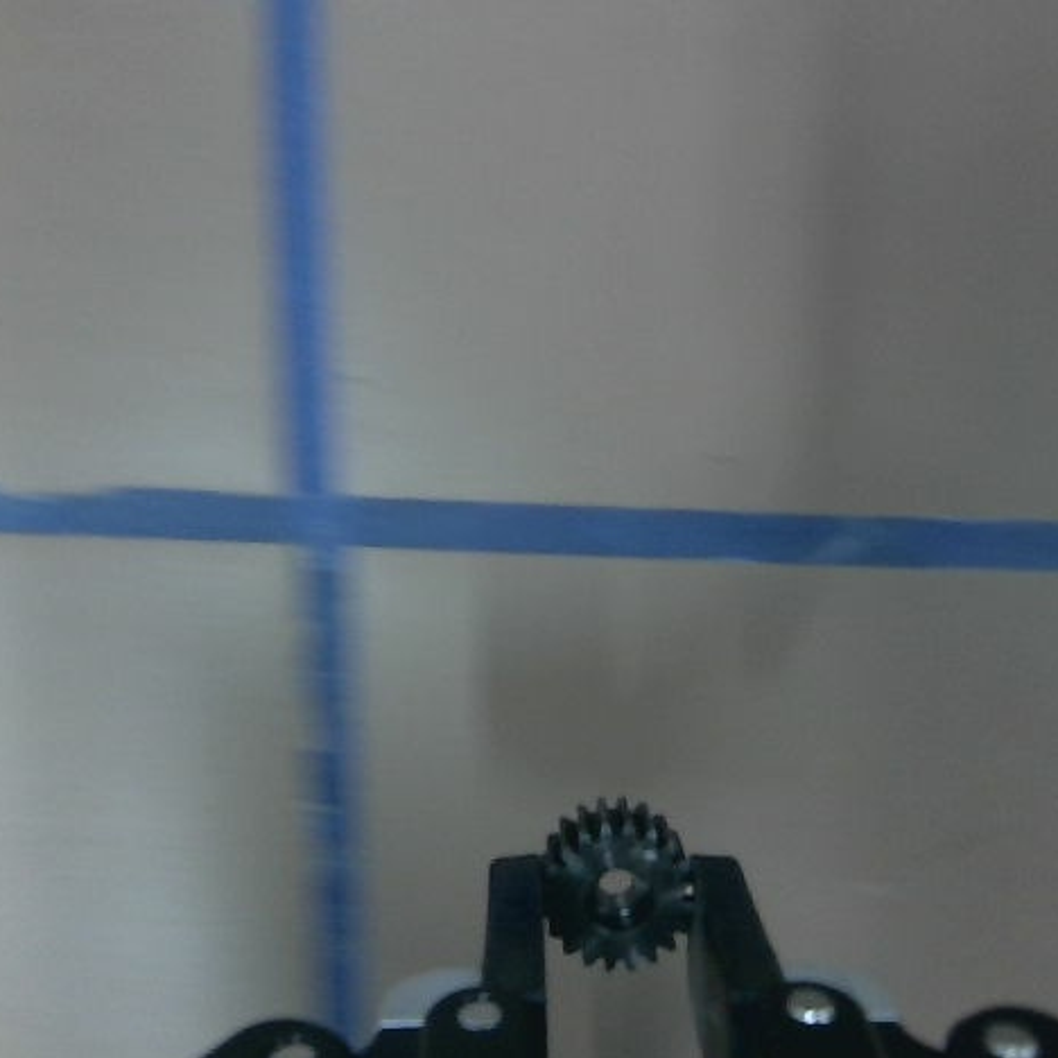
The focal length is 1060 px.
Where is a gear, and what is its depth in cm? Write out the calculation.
Pixel: (620, 871)
Edges: (618, 801), (618, 961)
Apparent size = 961 - 801 = 160 px
Actual size ~ 2.2 cm
Distance = focal length * actual size / apparent size = 1060 * 2.2 / 160 = 14.6 cm
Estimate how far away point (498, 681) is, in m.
0.21
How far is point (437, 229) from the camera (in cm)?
19.5
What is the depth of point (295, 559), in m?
0.20
